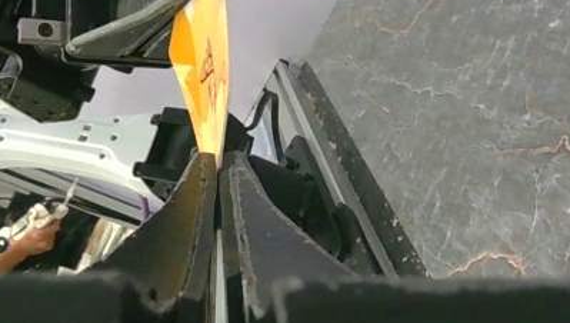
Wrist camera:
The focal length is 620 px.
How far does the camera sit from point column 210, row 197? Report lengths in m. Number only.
0.111
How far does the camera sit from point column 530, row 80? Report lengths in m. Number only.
0.370
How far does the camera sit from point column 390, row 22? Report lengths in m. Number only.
0.568
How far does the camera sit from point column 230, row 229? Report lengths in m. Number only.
0.097
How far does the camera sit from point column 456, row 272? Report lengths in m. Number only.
0.370
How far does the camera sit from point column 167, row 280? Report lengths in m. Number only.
0.075
